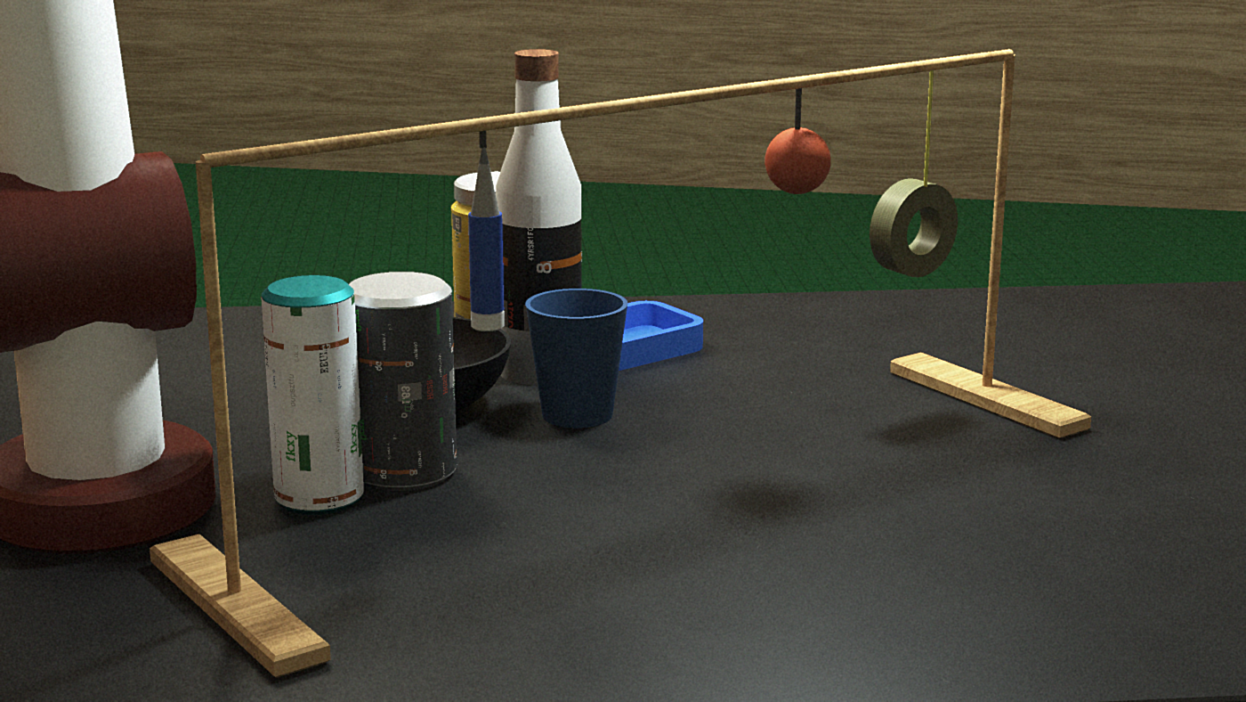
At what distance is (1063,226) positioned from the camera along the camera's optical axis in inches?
174.56

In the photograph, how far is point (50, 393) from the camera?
1.012 meters

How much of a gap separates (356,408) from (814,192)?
379.0cm

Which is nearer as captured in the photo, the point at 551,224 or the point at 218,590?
the point at 218,590

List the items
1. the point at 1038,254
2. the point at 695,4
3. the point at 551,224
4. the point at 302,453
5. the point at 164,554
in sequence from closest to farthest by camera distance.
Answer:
the point at 164,554 < the point at 302,453 < the point at 551,224 < the point at 1038,254 < the point at 695,4

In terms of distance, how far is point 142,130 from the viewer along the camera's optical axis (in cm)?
508.6

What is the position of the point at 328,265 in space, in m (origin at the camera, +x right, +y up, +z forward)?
(-0.666, 0.192, 4.090)

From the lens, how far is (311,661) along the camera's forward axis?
0.888 m

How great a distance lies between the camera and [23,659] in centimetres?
89.8

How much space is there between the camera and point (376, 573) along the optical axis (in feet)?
3.255

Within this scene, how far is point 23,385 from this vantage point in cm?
102.2

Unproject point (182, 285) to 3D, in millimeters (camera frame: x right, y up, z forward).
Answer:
(-246, 37, 1009)

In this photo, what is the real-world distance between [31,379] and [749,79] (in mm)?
3830

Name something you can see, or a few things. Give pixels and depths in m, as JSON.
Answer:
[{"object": "bottle", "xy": [537, 209], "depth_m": 1.244}, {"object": "marker", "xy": [486, 253], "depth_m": 0.971}]

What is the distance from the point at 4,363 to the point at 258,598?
487mm

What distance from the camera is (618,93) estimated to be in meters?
4.796

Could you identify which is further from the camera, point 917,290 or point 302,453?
point 917,290

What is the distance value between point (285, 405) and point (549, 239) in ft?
0.902
